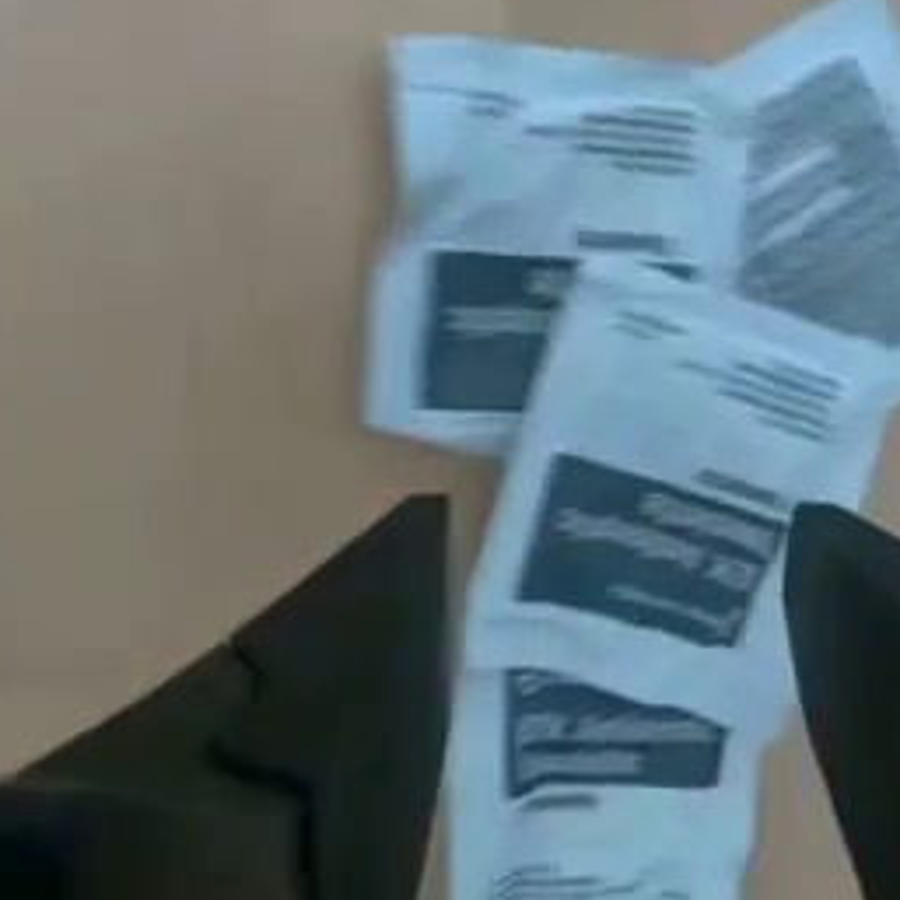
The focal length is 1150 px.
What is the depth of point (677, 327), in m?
0.154
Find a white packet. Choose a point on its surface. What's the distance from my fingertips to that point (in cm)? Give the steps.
Where the fingertips would meet: pixel (635, 576), depth ~ 10.9 cm
White packet: pixel (705, 421), depth ~ 15.6 cm
Forward = object depth - fingertip depth = 15.6 - 10.9 = 4.7 cm
Right of the fingertips ~ 1.4 cm
Down from the fingertips ~ -1.3 cm
Distance = sqrt(forward**2 + right**2 + down**2) = sqrt(4.7**2 + 1.4**2 + (-1.3)**2) = 5.1 cm
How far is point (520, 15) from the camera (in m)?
0.146
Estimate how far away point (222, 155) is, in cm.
13.7
